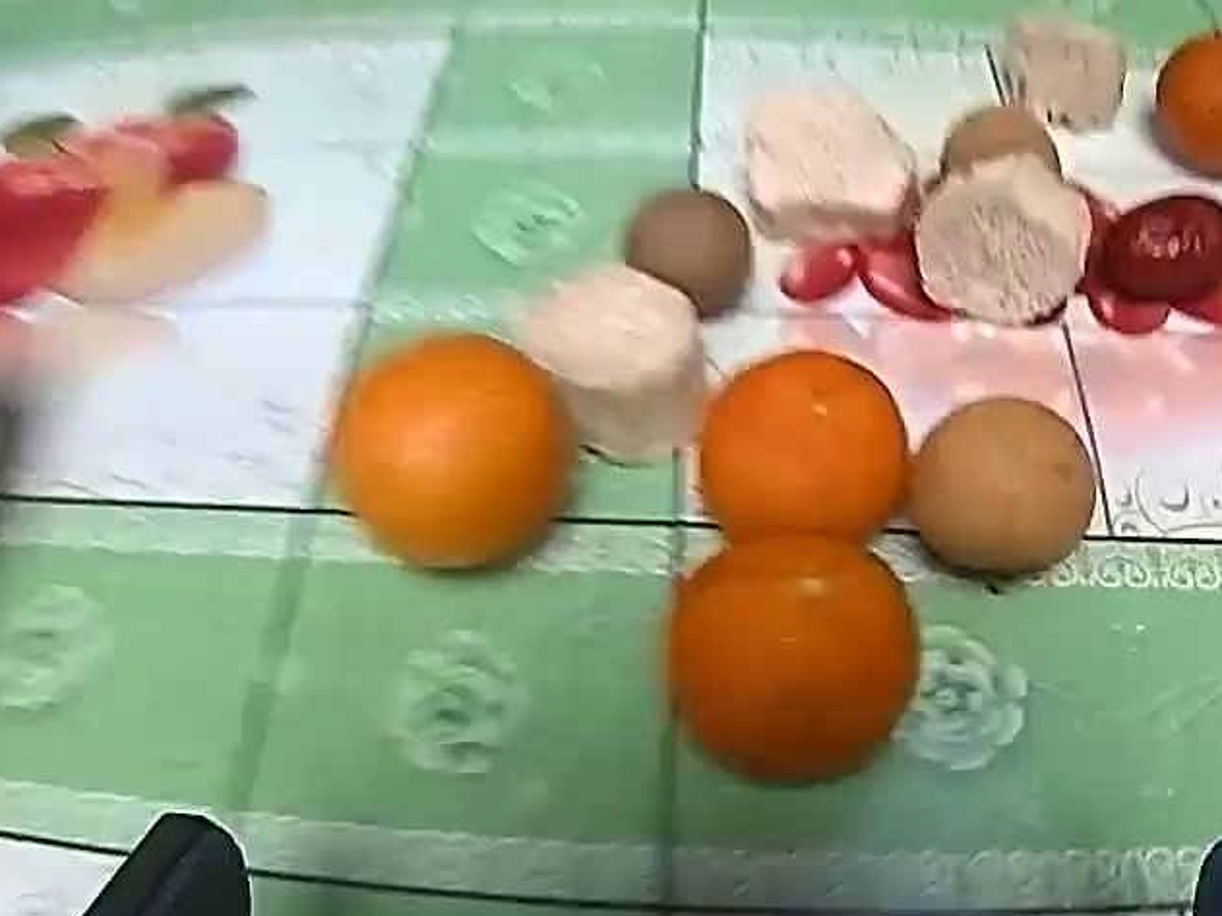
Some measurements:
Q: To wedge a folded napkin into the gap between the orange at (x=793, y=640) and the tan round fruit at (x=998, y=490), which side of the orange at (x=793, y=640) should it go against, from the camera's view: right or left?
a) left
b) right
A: b
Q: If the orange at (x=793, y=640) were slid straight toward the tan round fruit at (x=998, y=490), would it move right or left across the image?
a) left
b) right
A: b
